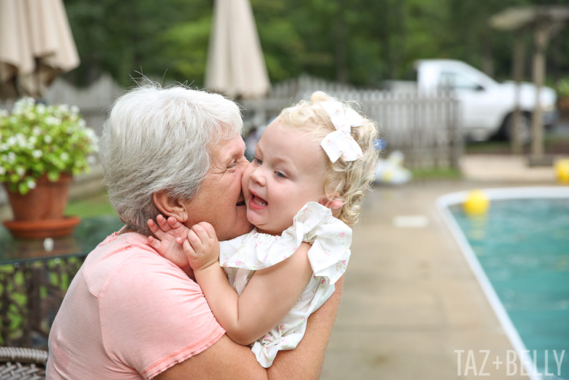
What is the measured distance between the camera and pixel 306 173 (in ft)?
5.68

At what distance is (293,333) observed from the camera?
5.53 feet

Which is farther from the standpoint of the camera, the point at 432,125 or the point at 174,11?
the point at 174,11

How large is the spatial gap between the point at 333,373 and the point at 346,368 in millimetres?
119

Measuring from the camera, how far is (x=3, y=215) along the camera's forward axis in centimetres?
752

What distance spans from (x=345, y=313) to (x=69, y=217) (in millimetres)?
2244

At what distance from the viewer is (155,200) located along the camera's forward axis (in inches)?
66.9

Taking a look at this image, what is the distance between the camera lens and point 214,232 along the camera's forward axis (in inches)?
66.4

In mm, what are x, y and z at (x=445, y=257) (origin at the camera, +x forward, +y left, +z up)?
(6312, -1678, -705)

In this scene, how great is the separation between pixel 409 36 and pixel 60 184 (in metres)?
24.0

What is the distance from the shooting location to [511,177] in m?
11.5

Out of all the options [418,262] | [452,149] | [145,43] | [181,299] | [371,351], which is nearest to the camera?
[181,299]

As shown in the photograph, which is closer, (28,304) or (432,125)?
(28,304)

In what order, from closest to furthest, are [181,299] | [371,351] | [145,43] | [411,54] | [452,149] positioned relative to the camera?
[181,299] → [371,351] → [452,149] → [145,43] → [411,54]

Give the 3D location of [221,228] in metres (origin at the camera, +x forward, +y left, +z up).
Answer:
(1.80, 0.19, -0.11)

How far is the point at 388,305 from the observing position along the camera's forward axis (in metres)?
4.91

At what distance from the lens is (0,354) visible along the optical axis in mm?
2119

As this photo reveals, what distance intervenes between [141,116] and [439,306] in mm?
3756

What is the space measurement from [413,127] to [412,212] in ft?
15.2

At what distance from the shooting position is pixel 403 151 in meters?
13.0

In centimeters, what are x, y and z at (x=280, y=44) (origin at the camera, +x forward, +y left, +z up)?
(2123, 13, 509)

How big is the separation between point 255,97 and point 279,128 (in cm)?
759

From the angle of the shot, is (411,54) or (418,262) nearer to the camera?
(418,262)
